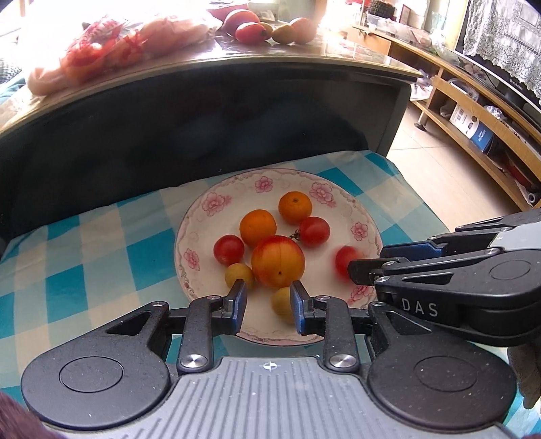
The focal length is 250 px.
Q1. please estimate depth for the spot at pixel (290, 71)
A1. approx. 8.4 in

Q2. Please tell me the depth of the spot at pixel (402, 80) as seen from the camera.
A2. approx. 10.2 in

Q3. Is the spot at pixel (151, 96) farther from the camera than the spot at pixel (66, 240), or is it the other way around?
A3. the spot at pixel (66, 240)

